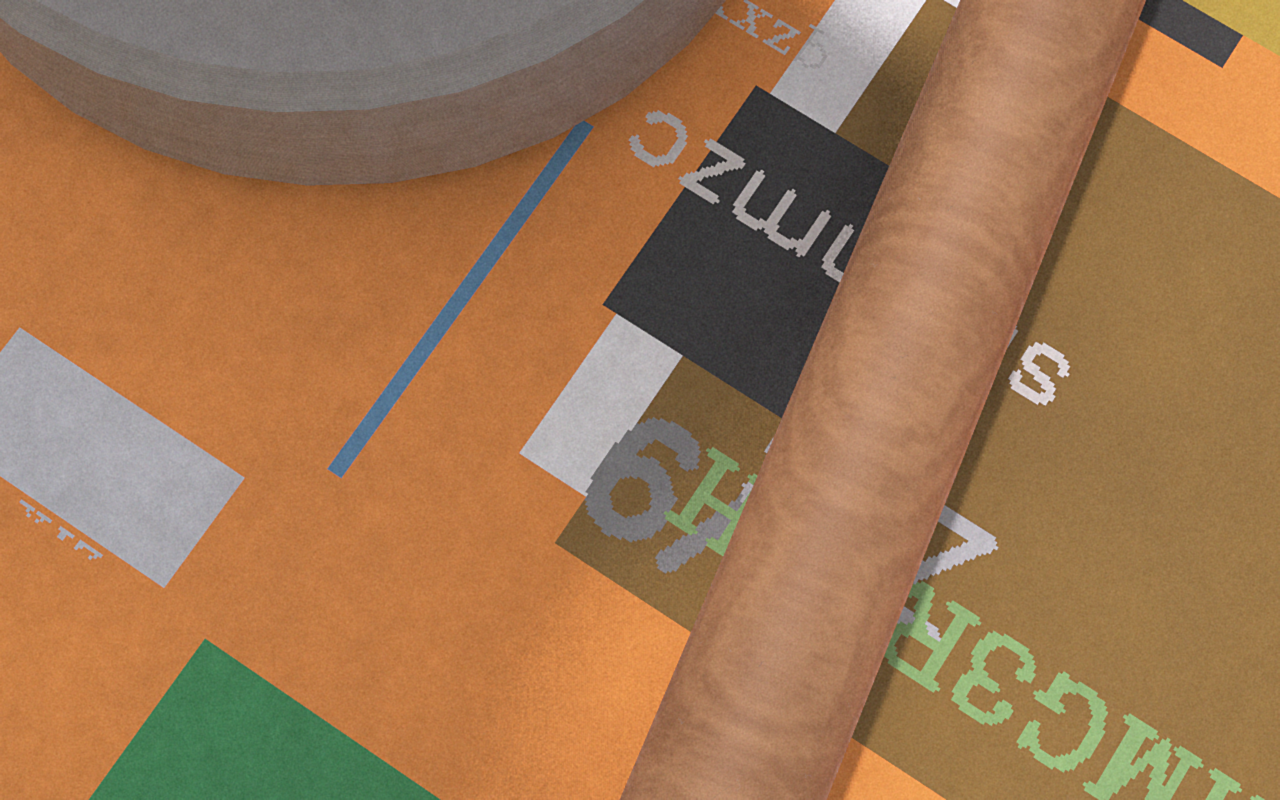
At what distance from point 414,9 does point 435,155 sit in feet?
0.09

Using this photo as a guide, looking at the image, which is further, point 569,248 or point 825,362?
point 569,248

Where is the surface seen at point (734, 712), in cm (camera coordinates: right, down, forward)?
(1.2, 4.0, 25.8)

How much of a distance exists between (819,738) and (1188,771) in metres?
0.06

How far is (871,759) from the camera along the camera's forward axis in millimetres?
281

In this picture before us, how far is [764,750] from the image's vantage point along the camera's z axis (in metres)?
0.26

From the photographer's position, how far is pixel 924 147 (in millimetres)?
282

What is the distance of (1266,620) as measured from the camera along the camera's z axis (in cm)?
28.7

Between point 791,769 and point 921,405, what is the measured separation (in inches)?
2.00

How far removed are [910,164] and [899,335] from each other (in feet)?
0.09

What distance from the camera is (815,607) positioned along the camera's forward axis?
0.26 meters

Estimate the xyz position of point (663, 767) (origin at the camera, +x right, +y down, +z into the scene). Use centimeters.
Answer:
(0.3, 4.7, 25.9)

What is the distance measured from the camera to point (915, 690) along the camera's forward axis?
28.4 cm

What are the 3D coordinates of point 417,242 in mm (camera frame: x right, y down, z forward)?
(-33, -23, 301)

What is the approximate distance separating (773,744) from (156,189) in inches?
4.94

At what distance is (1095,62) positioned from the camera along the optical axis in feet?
0.94

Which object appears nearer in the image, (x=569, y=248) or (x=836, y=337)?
(x=836, y=337)

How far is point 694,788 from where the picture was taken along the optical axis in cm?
25.6

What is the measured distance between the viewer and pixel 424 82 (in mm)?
273
